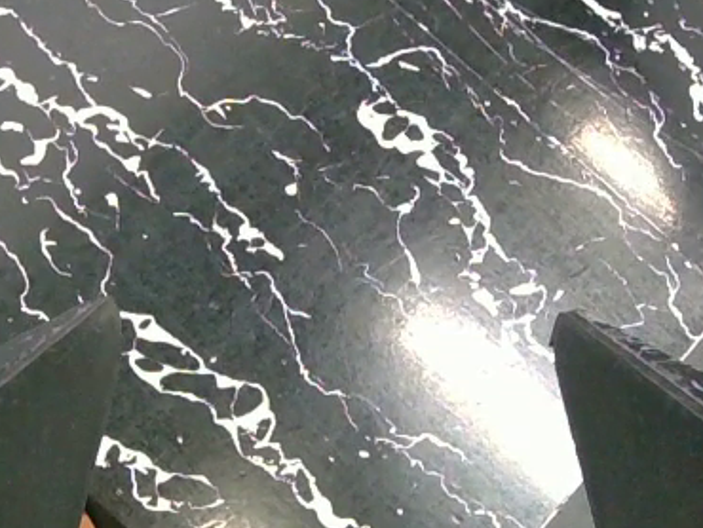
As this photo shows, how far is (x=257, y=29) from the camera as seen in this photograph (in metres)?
0.390

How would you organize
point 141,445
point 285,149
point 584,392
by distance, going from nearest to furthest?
point 584,392 < point 141,445 < point 285,149

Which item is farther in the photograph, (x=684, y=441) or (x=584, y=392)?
(x=584, y=392)

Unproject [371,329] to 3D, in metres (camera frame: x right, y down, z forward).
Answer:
(0.010, 0.031, 0.360)

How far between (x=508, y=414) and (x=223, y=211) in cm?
17.0

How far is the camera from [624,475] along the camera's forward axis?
0.116 m

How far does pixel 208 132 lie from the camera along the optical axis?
0.379m

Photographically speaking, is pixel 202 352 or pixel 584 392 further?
pixel 202 352

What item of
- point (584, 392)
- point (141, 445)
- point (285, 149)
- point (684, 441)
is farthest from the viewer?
point (285, 149)

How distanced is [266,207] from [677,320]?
0.209 metres

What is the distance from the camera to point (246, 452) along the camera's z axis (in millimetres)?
348

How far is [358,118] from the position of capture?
0.381m

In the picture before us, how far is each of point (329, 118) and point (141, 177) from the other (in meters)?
0.100

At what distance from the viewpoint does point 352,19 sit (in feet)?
1.285

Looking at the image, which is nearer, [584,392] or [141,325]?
[584,392]

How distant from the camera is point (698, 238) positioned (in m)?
0.370

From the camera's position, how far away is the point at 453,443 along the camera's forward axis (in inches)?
13.79

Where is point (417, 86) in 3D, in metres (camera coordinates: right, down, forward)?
(0.034, -0.093, 0.385)

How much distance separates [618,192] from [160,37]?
0.830ft

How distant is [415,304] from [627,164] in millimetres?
133

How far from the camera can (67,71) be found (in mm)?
385

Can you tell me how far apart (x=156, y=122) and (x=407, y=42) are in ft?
0.455

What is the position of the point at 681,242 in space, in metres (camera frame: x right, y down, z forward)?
(0.165, -0.011, 0.370)
